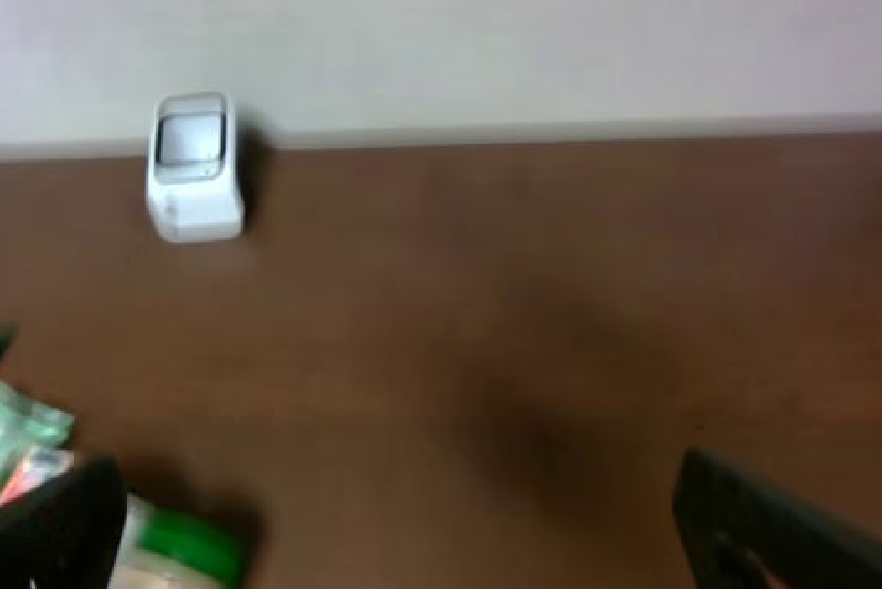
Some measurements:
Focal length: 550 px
Robot, how far are your fingertips from the green-lidded jar? 280 mm
How far forward along the gripper's pointing direction does the green packet at [14, 425] sit relative to the gripper's fingertips? 269 mm
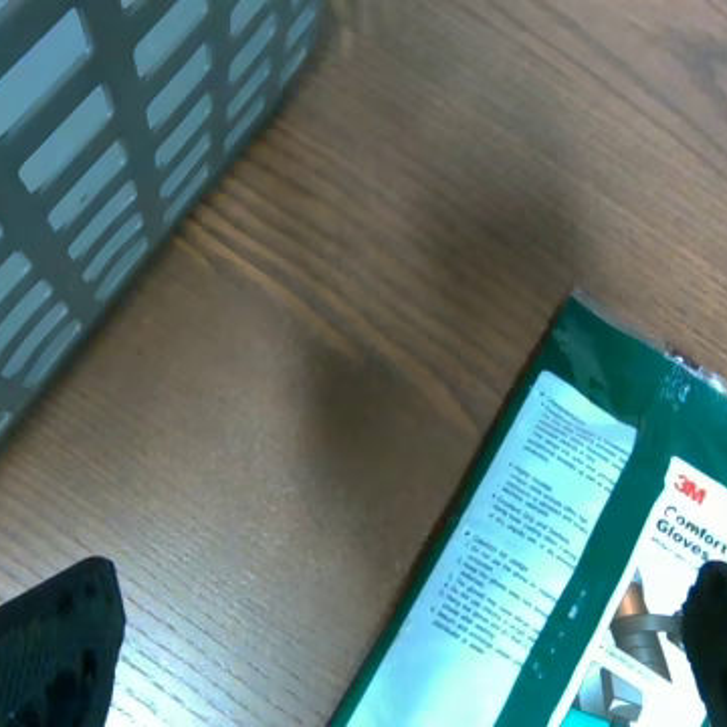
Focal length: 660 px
Robot, how far are your fingertips from the green packet? 212 mm
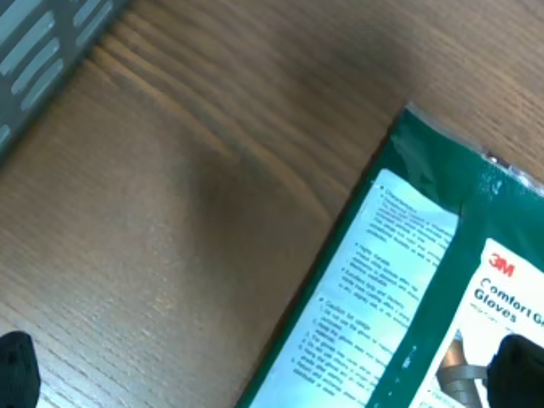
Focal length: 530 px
Robot, how far are your fingertips from the green packet? 213 mm
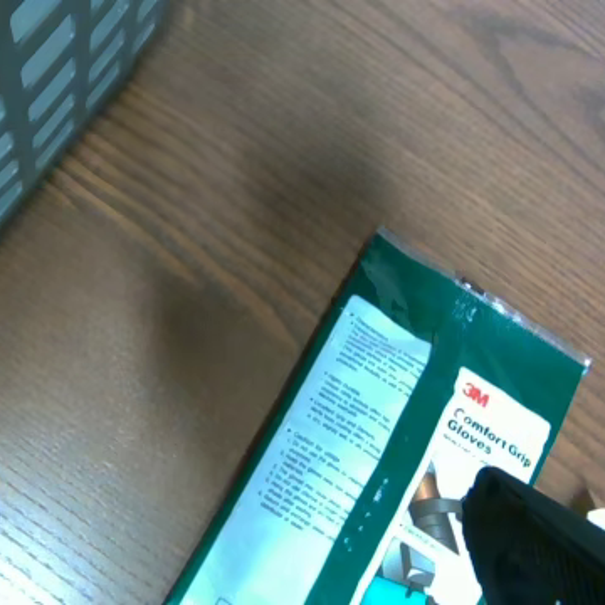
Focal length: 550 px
Robot, how far are your fingertips from the green packet? 212 mm
